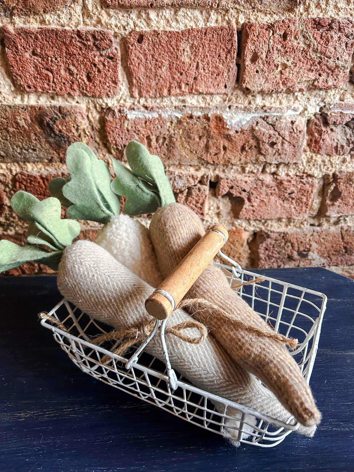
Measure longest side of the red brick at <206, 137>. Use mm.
222

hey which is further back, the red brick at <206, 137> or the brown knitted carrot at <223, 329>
red brick

